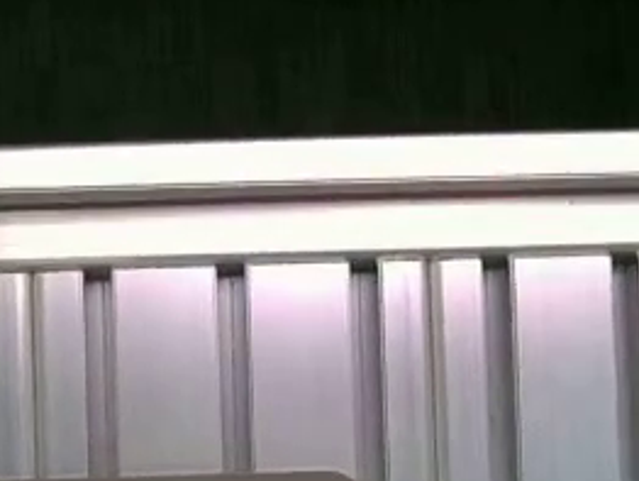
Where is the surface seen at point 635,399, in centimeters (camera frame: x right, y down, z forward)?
(9.5, 4.8, 29.5)

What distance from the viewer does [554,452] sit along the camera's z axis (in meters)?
0.289

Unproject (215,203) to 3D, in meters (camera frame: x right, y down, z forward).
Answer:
(-0.031, -0.010, 0.292)

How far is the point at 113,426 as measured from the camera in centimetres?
27.8

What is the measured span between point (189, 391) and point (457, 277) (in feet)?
0.287

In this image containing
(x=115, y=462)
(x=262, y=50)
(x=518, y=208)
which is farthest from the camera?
(x=262, y=50)

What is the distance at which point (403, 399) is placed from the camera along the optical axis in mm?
287

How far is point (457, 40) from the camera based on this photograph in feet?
3.833

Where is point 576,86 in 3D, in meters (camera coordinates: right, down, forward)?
(0.296, -0.174, 1.172)

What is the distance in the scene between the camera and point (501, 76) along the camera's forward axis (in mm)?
1165

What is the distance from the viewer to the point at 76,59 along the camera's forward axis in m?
1.126

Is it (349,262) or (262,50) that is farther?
(262,50)

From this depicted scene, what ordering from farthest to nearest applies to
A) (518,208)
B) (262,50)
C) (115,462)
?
1. (262,50)
2. (518,208)
3. (115,462)

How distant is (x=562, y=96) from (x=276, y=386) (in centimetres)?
95.4

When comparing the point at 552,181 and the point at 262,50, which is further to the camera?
the point at 262,50

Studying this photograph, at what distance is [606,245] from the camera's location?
0.300 m

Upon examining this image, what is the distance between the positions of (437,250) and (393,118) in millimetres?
863

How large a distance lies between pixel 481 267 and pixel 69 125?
0.893 meters

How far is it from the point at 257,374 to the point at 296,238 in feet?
0.139

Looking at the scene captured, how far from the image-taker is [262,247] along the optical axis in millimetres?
290

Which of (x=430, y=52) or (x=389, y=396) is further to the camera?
(x=430, y=52)

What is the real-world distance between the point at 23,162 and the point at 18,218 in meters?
0.017

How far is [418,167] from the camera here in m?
0.297
